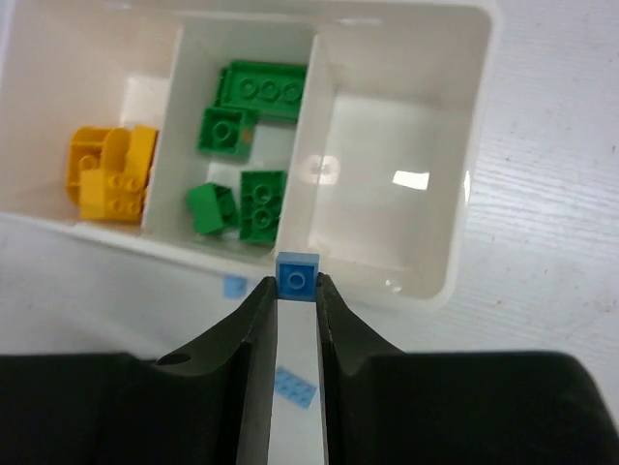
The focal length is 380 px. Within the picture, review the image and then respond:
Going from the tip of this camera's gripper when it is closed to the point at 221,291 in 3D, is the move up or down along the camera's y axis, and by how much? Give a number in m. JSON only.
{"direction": "down", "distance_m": 0.023}

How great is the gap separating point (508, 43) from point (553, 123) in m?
0.061

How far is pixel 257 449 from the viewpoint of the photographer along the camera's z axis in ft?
0.272

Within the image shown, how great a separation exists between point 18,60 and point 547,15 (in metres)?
0.334

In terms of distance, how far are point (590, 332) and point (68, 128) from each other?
1.222 ft

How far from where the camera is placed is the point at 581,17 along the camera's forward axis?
0.779 feet

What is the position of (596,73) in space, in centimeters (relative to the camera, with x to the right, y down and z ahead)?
(17.7, -10.0, 23.4)

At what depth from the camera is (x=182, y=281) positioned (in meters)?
0.296

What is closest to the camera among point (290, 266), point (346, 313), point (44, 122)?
point (346, 313)

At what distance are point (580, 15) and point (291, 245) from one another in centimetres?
23.1

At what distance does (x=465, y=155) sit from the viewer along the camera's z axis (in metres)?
0.163

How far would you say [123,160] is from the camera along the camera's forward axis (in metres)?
0.275

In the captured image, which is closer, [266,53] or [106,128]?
[266,53]

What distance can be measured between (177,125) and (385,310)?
18.1 cm

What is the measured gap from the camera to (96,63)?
11.02 inches

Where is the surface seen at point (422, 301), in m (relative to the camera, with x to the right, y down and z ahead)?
(0.048, 0.028, 0.164)

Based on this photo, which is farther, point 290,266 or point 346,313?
point 290,266

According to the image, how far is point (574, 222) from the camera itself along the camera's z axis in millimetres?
234

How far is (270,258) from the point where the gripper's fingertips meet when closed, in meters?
0.073

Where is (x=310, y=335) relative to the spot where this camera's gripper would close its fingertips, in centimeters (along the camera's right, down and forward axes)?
(0.5, 5.2, 12.1)

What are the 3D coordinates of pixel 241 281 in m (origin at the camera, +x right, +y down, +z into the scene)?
(-0.050, 0.033, 0.276)

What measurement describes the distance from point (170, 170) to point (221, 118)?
0.056 metres

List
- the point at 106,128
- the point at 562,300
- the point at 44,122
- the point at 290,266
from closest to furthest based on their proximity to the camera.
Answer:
the point at 290,266, the point at 562,300, the point at 44,122, the point at 106,128

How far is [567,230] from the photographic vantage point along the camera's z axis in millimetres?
235

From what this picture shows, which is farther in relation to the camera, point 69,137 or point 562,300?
point 69,137

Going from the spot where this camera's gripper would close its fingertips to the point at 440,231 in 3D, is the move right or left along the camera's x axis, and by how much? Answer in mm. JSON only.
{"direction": "right", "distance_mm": 67}

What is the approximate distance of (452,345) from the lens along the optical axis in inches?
9.77
